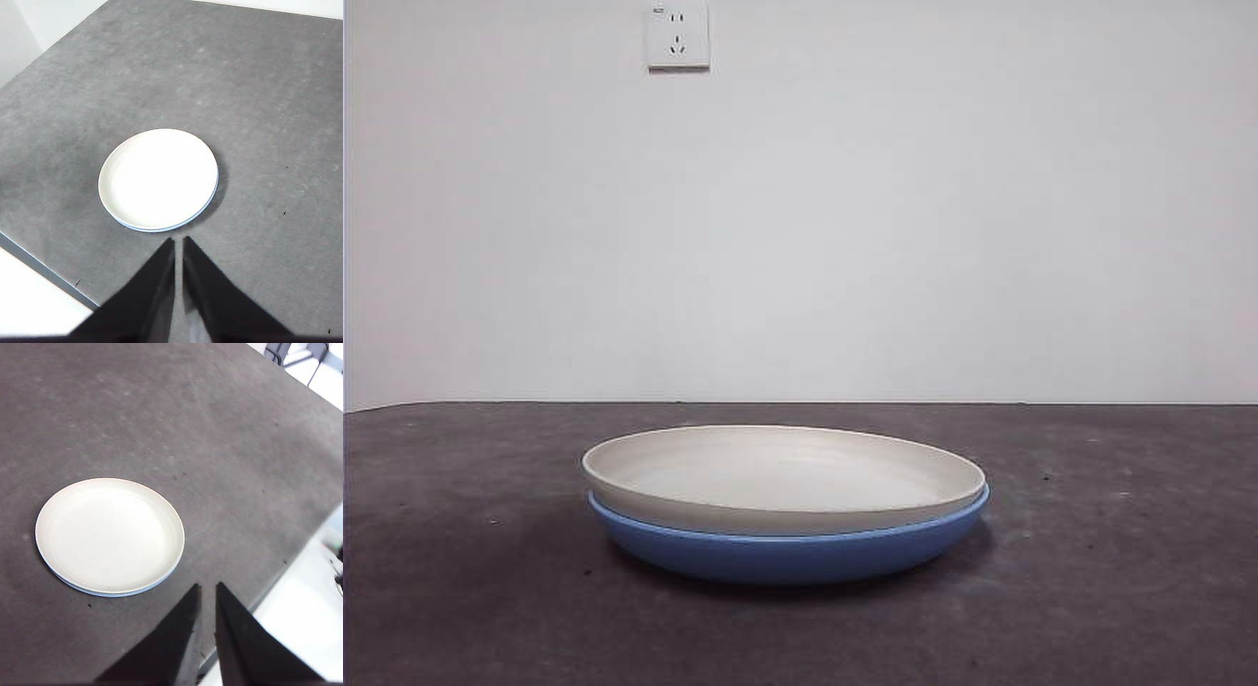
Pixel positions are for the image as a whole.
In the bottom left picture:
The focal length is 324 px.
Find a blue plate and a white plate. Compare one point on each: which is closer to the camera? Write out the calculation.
Blue plate: pixel (111, 593), depth ~ 43.0 cm
White plate: pixel (109, 535), depth ~ 49.4 cm
Comparison: 43.0 < 49.4
Answer: blue plate
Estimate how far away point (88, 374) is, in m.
0.734
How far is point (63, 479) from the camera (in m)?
0.536
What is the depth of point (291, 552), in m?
0.581
